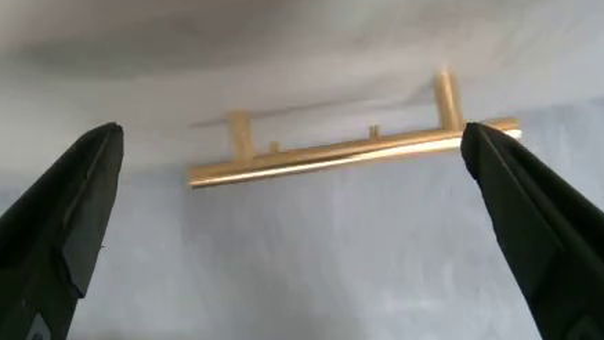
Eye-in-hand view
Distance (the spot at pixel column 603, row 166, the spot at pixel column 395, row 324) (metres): 0.152
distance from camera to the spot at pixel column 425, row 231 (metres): 0.289
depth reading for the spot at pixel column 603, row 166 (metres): 0.278
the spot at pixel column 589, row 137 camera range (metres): 0.278
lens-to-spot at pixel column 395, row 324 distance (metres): 0.281
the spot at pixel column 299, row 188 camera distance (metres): 0.285
